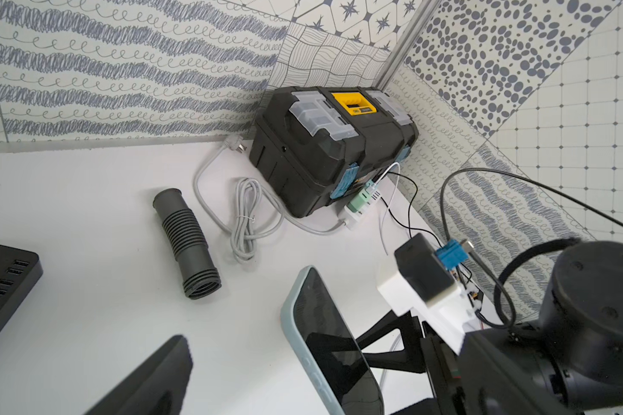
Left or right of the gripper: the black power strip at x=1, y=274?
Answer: left
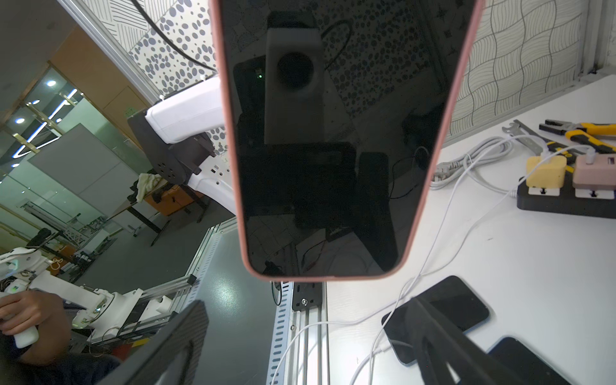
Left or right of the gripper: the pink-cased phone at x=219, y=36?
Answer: left
